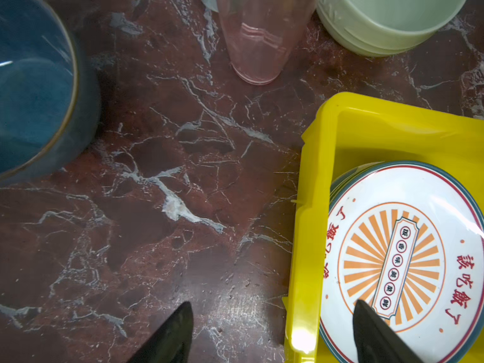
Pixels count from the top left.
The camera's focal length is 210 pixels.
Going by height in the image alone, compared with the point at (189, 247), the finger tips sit lower.
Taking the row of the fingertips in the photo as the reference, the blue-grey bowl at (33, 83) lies above it.
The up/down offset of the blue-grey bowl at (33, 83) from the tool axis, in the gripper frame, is 3.2 inches up.
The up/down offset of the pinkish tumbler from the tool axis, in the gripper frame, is 4.5 inches up.
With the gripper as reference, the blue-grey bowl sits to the left.
